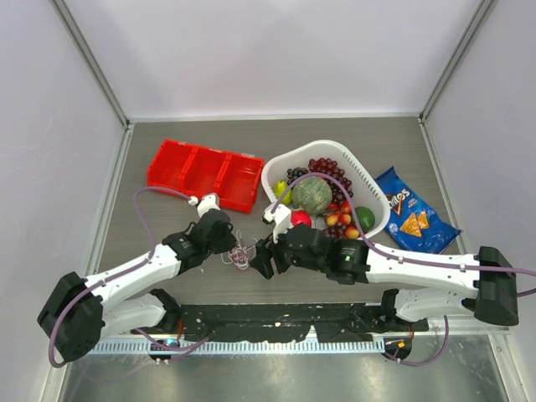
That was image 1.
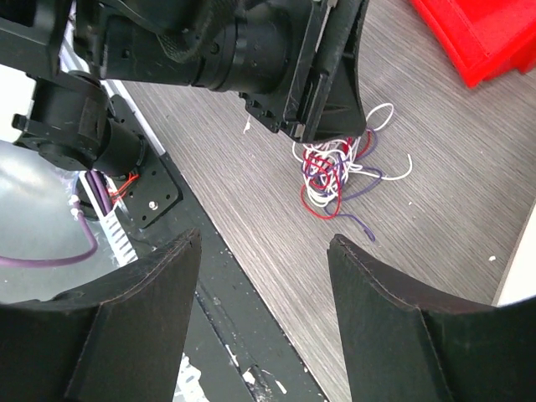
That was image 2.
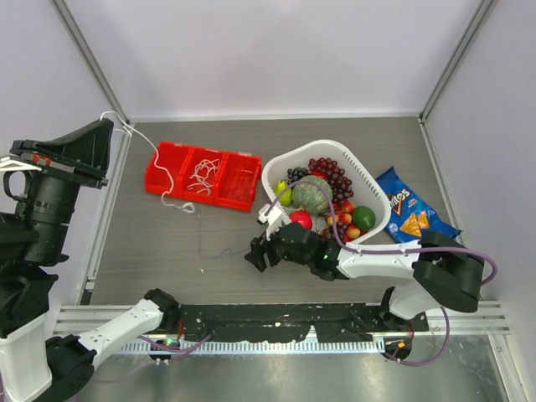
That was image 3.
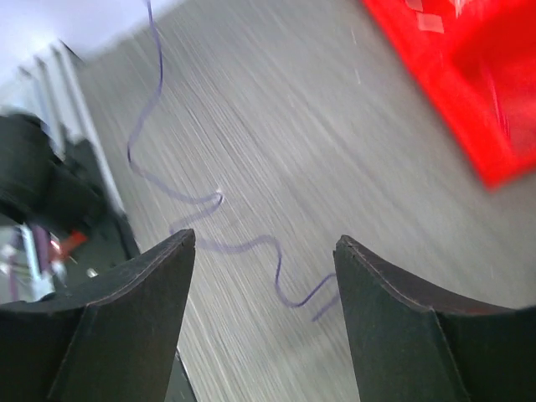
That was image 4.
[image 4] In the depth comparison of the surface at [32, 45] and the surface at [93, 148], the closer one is the surface at [93, 148].
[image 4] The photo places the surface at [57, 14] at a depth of 48.0 centimeters.
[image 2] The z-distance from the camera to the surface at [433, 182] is 30.4 centimeters.
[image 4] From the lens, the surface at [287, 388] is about 24.9 centimeters away.
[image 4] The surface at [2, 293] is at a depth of 35.5 centimeters.
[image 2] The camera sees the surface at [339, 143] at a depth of 32.1 centimeters.
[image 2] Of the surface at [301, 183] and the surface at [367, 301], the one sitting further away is the surface at [301, 183].
